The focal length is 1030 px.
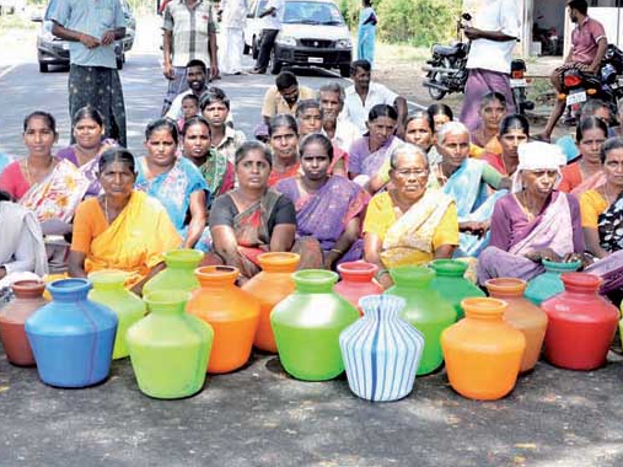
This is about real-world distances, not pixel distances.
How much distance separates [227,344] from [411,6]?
2860 cm

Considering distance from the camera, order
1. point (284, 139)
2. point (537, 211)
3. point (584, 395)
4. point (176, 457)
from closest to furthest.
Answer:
point (176, 457)
point (584, 395)
point (537, 211)
point (284, 139)

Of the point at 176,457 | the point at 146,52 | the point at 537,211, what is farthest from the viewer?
the point at 146,52

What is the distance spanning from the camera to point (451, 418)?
3.95 metres

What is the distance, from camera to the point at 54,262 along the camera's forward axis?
5.47m

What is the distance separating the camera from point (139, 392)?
4.16 metres

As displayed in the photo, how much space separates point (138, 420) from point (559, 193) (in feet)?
7.89

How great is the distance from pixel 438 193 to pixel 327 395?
4.43 feet

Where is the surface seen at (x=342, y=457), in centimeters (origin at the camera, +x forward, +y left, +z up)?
(358, -10, -77)

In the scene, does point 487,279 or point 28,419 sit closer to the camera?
point 28,419

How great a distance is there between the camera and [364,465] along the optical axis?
3.53 metres

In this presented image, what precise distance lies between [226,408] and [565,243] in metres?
1.96

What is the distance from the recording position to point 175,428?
3.82 meters

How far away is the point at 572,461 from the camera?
11.8ft

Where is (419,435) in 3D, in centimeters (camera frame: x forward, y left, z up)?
(378, -39, -73)

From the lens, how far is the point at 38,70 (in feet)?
72.5

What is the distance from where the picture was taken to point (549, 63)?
2537cm

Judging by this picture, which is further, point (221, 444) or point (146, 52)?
point (146, 52)

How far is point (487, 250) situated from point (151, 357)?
193 cm

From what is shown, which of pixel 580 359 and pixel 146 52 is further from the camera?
pixel 146 52

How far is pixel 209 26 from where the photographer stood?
33.5ft

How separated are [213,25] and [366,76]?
85.7 inches

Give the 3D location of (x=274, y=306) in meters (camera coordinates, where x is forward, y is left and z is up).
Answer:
(4.49, 0.16, -0.32)
